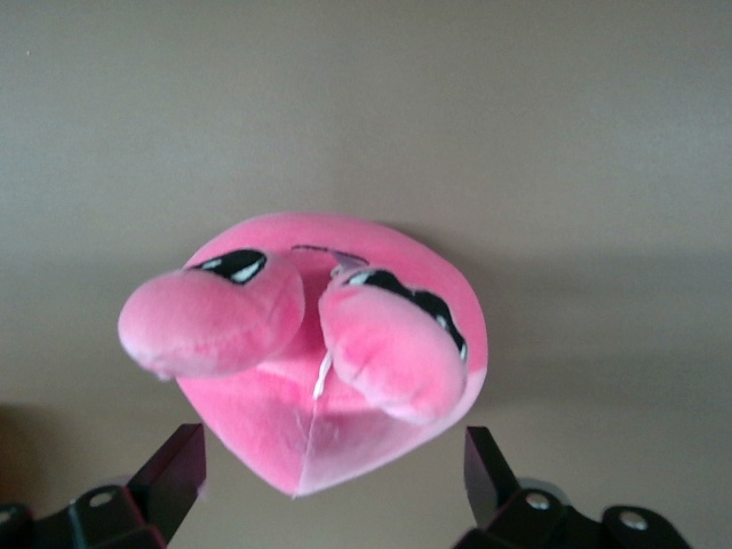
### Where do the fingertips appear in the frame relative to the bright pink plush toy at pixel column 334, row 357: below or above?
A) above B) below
B)

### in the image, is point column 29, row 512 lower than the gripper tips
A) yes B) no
A)

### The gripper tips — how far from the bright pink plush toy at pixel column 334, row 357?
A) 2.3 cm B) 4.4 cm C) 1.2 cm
B)

